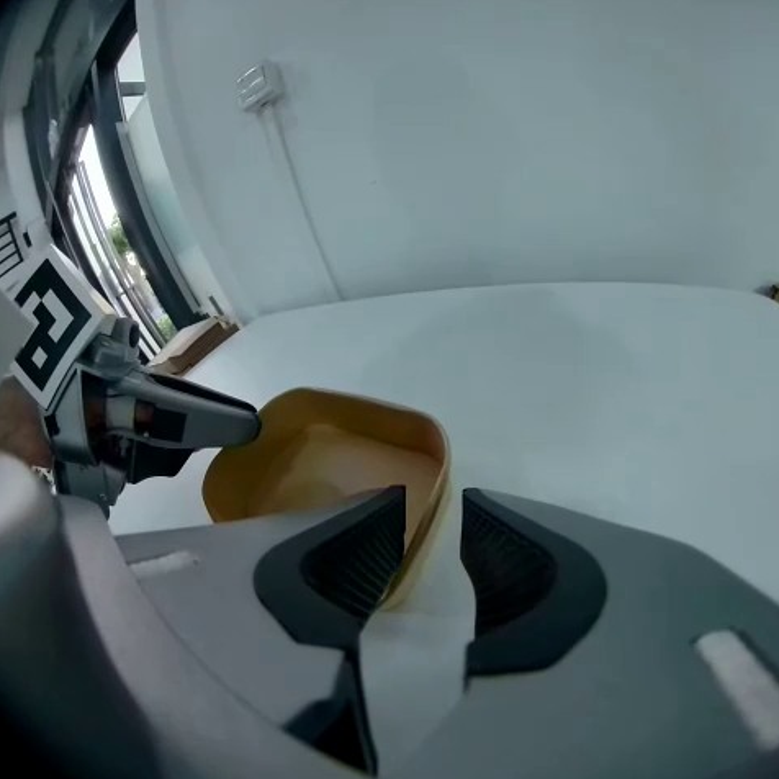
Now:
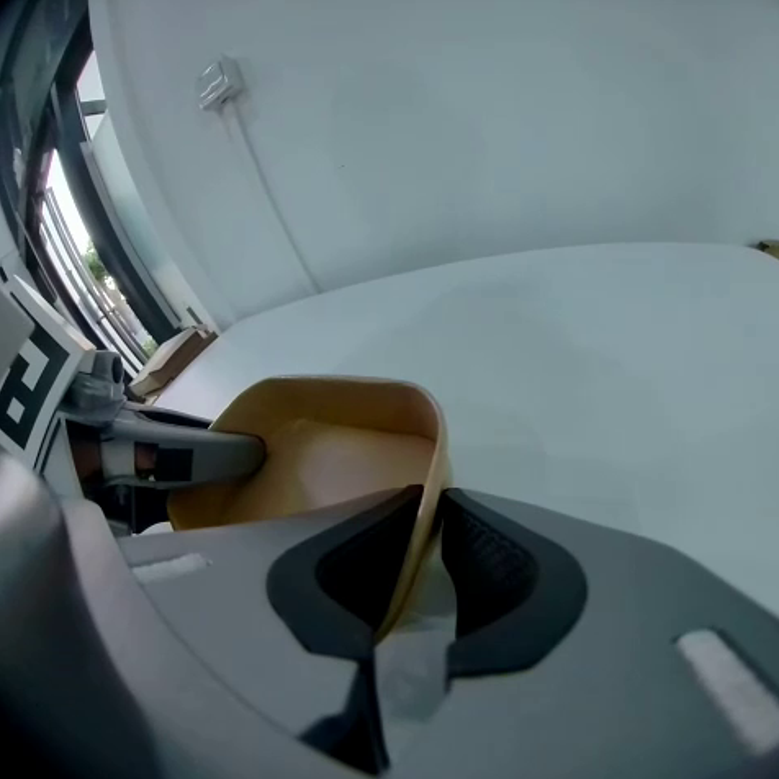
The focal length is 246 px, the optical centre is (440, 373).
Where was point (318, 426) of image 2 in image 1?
[337, 435]
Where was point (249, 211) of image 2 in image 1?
[281, 214]
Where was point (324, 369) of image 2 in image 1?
[343, 378]
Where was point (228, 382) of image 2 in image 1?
[247, 378]
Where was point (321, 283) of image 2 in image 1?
[345, 291]
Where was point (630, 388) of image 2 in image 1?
[619, 431]
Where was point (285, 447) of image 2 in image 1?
[306, 451]
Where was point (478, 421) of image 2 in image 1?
[479, 446]
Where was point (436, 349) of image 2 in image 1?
[448, 373]
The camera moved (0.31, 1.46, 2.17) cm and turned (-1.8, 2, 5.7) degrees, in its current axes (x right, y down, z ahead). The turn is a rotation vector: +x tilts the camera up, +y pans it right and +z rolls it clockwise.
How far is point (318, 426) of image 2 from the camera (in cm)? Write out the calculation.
Match in image 1: (337, 435)
Lens distortion: too large to triangulate
Depth by eye ≈ 16.1 cm
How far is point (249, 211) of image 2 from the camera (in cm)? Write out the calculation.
Match in image 1: (281, 214)
Lens distortion: too large to triangulate
Depth by eye ≈ 38.0 cm
